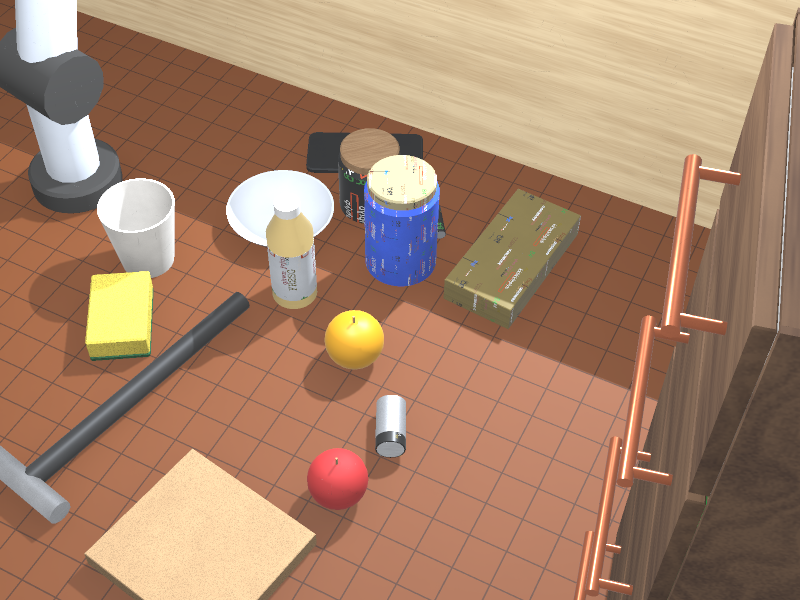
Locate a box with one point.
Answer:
(201,539)

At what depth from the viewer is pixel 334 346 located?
4.255 ft

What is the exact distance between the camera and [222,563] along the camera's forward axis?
3.767ft

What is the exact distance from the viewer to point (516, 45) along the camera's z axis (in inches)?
61.24

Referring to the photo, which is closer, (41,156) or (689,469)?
(689,469)

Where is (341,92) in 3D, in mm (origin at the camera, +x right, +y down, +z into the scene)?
(-90, -319, 1775)

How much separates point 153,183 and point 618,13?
614 mm

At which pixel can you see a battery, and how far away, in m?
[390,426], 1.243 m

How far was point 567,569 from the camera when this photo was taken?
46.15 inches

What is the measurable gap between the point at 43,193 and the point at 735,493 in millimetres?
1074

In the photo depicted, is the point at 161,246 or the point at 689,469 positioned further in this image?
the point at 161,246

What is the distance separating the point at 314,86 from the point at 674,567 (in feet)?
3.979

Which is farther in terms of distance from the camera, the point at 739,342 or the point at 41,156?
the point at 41,156

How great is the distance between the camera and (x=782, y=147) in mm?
635

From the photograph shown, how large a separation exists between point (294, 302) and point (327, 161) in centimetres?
25.3

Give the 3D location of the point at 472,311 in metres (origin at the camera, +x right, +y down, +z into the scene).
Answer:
(0.087, 0.014, 1.389)

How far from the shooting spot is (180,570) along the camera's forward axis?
1143mm

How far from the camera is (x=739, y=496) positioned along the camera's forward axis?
2.116ft

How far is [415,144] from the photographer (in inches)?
61.92
